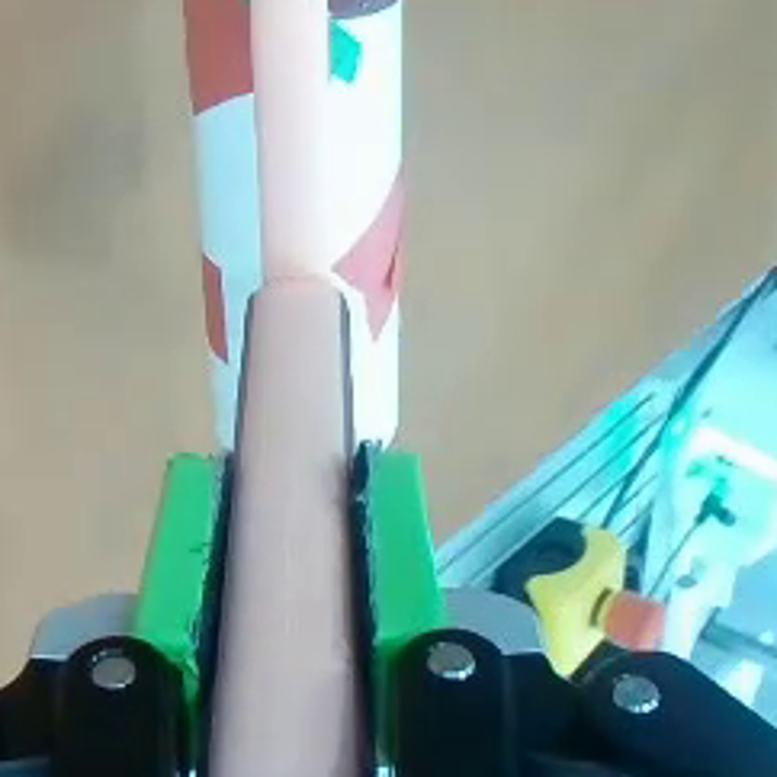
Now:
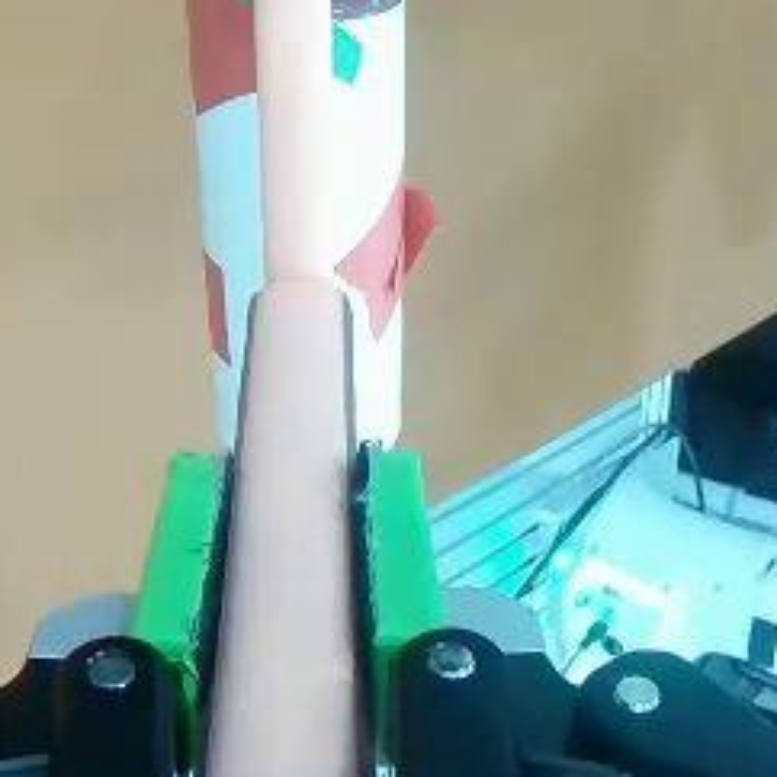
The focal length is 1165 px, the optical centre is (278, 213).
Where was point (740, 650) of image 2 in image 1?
out of view
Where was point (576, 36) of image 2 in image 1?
out of view
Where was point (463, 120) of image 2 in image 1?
out of view
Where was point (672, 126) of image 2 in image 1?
out of view
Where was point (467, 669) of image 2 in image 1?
on the gripper
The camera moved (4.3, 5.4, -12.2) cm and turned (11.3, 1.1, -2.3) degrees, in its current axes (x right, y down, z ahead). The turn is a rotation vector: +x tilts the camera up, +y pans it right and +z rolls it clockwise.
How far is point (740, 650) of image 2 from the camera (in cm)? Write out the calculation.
Same point in image 1: out of view, so can't triangulate
Estimated depth ≈ 87.7 cm
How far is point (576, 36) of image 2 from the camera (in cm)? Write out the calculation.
Same point in image 1: out of view, so can't triangulate
Estimated depth ≈ 68.6 cm
